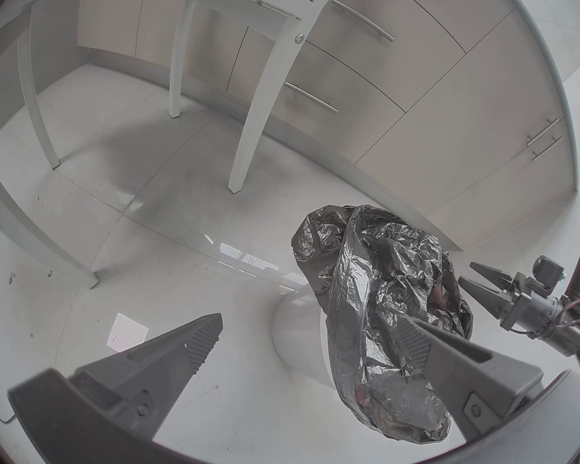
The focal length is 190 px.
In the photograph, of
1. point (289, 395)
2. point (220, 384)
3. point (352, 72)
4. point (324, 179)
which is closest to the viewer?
point (220, 384)

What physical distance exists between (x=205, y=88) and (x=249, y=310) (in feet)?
2.255

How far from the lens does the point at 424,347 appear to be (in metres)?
0.062

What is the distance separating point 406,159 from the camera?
0.491 metres

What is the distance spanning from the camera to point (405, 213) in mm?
748

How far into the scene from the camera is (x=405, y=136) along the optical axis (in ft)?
1.429

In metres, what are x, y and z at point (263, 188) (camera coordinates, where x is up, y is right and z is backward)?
(0.119, -0.073, -0.508)

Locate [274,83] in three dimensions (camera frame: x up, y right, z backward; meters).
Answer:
(0.219, -0.027, -0.233)

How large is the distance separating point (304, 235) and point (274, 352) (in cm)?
28.3

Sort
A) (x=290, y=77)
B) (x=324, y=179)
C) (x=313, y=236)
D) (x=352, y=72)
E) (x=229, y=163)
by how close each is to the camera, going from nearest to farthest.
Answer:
(x=313, y=236)
(x=352, y=72)
(x=290, y=77)
(x=229, y=163)
(x=324, y=179)

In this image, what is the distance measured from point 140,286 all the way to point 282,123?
1.866ft

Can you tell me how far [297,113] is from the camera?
473 millimetres

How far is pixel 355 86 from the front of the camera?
0.372 m

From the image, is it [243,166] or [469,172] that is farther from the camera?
[469,172]

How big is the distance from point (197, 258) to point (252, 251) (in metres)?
0.120

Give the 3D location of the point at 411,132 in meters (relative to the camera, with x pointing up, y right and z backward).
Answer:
(0.277, 0.337, -0.419)

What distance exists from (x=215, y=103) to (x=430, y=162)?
0.742 m

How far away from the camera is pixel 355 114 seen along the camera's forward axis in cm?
43.2

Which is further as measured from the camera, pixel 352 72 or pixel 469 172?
pixel 469 172

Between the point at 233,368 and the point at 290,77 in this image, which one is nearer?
the point at 233,368

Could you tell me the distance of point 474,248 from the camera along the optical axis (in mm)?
705

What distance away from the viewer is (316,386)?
335mm

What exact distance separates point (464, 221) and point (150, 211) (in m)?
1.067
